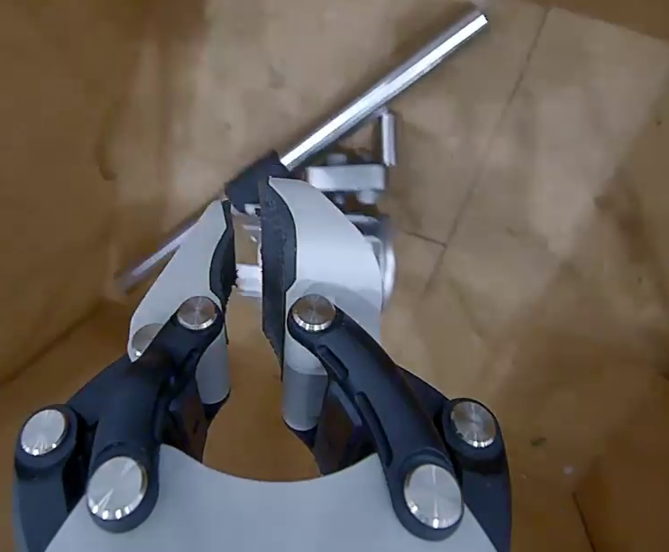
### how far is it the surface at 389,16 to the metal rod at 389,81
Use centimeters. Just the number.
3.0

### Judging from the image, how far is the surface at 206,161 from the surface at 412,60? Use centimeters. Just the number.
11.3

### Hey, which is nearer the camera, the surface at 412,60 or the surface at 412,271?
surface at 412,60

